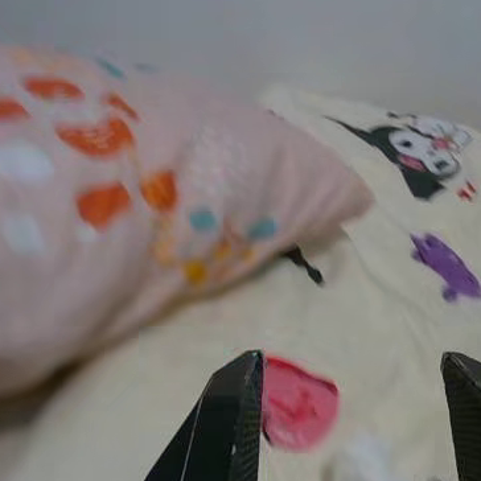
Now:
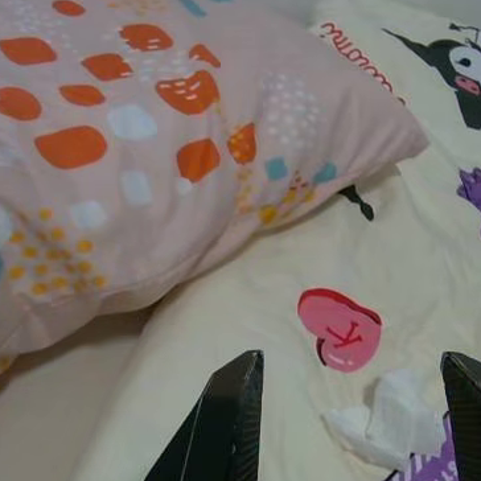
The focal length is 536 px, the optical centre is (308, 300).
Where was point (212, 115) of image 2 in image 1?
[123, 160]
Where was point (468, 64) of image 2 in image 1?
[409, 145]
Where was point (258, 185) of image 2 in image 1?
[180, 236]
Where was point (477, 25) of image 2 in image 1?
[413, 113]
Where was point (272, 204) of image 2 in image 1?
[200, 258]
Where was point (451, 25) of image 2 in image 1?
[389, 114]
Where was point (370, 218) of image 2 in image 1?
[319, 283]
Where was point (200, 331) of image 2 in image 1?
[111, 410]
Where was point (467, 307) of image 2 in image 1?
[436, 371]
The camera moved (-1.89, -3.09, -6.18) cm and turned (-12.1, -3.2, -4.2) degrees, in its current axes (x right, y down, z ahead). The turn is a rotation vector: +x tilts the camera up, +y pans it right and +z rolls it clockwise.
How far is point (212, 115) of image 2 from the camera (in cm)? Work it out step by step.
In image 1: (123, 160)
Lens distortion: small
With the camera's turn undone = (123, 160) rotated by (12.1, 3.2, 4.2) degrees = (158, 20)
Parallax in y = 20 - 115 = -95 px
Pixels from centre = 20 - 300 = -280 px
Depth = (focal length · move down - pixels from centre · move ahead) / parallax = (536 · (-3.09) - (-280) · (-6.18)) / (-95) = (-1656.24 - 1730.4) / (-95) = -3386.64 / (-95) = 35.6 cm
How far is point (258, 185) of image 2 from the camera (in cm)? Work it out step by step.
In image 1: (180, 236)
Lens distortion: small
With the camera's turn undone = (180, 236) rotated by (12.1, 3.2, 4.2) degrees = (215, 109)
Parallax in y = 109 - 185 = -76 px
Pixels from centre = 109 - 300 = -191 px
Depth = (focal length · move down - pixels from centre · move ahead) / parallax = (536 · (-3.09) - (-191) · (-6.18)) / (-76) = (-1656.24 - 1180.38) / (-76) = -2836.62 / (-76) = 37.3 cm
